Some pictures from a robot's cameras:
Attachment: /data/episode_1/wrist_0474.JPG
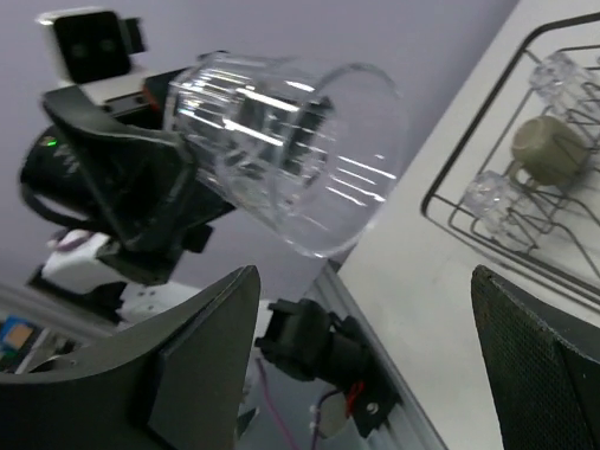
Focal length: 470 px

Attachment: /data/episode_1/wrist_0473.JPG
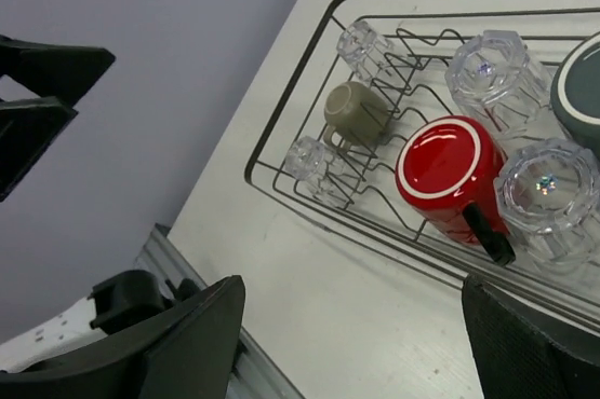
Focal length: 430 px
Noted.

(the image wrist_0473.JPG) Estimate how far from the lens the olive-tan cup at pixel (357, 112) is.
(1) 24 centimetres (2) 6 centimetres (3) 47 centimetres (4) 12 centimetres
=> 3
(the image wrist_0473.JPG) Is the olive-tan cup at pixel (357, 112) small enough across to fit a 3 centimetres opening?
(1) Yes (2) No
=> 2
